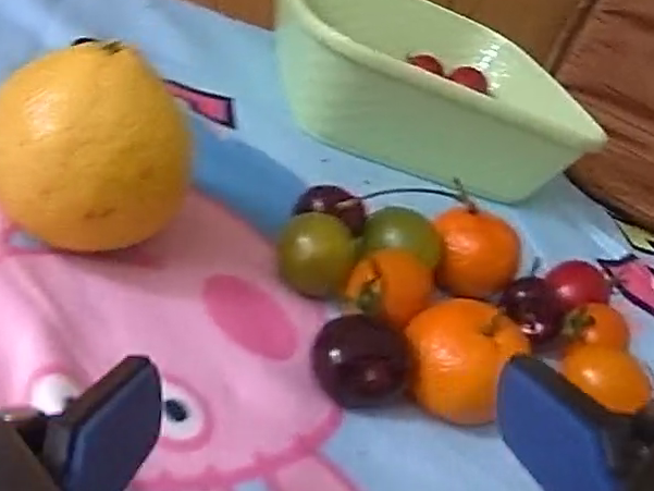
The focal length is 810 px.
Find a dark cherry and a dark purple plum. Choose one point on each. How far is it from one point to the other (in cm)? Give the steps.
Dark cherry: at (325, 198), depth ≈ 28.4 cm
Dark purple plum: at (362, 360), depth ≈ 22.8 cm
Offset across the image ≈ 4.7 cm
Depth offset = 28.4 - 22.8 = 5.6 cm
Straight-line distance = sqrt(offset across the image^2 + depth offset^2) = sqrt(4.7^2 + 5.6^2) = 7.3 cm
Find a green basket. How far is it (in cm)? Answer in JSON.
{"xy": [434, 115], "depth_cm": 36.3}
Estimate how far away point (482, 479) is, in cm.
23.0
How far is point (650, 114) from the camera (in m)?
0.59
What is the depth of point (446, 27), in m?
0.51
